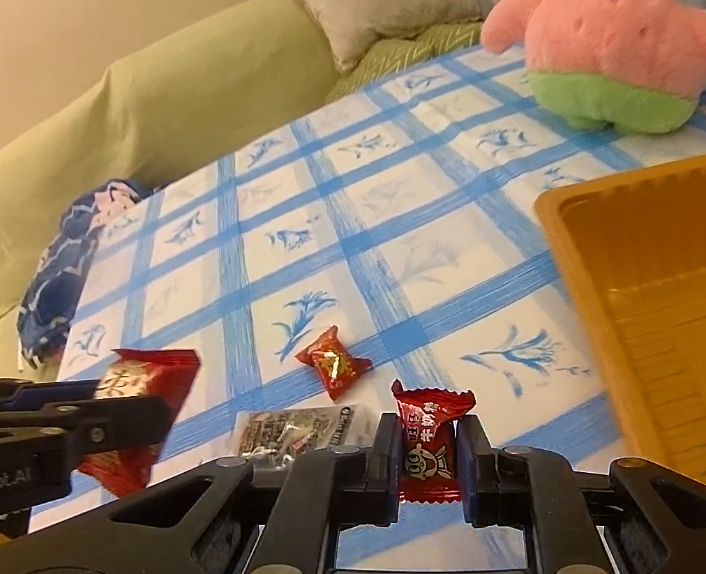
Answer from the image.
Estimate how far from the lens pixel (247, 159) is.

670 millimetres

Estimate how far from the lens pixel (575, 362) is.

268 millimetres

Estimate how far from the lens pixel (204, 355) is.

395 millimetres

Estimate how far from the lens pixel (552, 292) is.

312 millimetres

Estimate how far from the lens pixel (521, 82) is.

563 millimetres

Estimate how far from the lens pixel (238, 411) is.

338 millimetres

